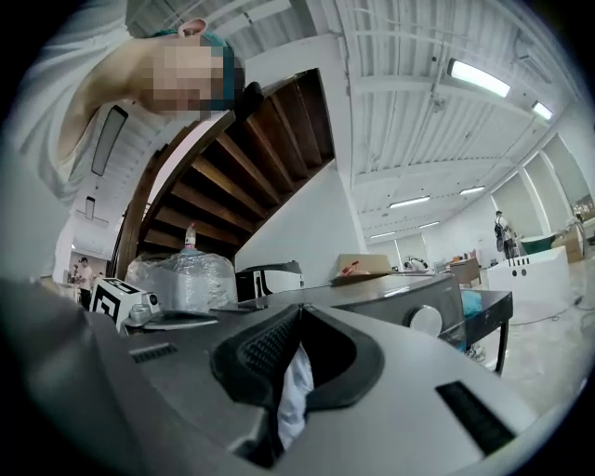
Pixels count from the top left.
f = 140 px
<question>Find the distance between the point at (300, 227) and the camera.</question>
<answer>1.83 m</answer>
<question>Pick the farther one: the point at (325, 234) or the point at (411, 178).</question>
<answer>The point at (411, 178)</answer>
<question>Let me know whether the point at (257, 216) is farther from the camera than 1 m.</question>
<answer>Yep</answer>
<question>How far are the point at (411, 178) and the point at (300, 227) from each other?</question>
<answer>2.69 m</answer>
<question>distance camera the point at (304, 261)</question>
<answer>1.72 m</answer>
<question>What's the distance from my viewpoint to the point at (340, 226)?</question>
<answer>1.74 m</answer>
<question>What's the distance to the point at (312, 109) from the camera position?</question>
<answer>1.20 m</answer>
